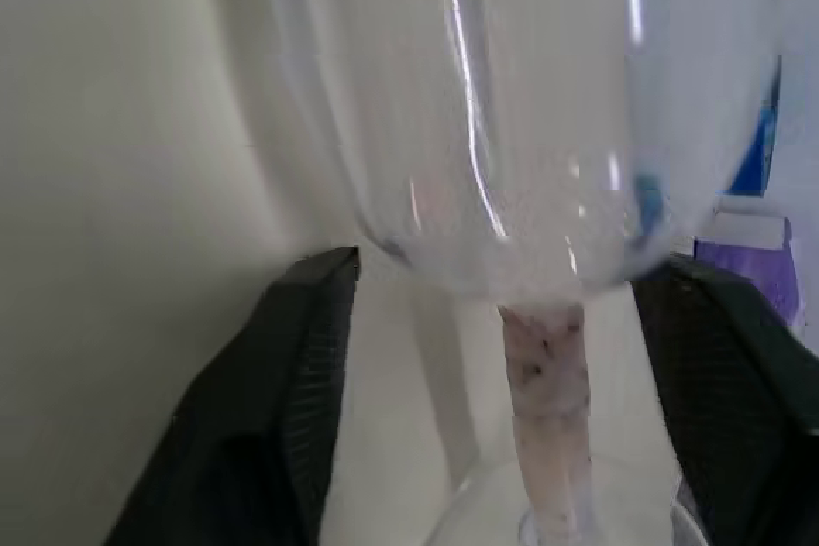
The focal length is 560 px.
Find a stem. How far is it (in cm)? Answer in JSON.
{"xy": [543, 333], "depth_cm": 10.0}
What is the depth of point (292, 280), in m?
0.08
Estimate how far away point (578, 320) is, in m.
0.10
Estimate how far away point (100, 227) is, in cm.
7.0
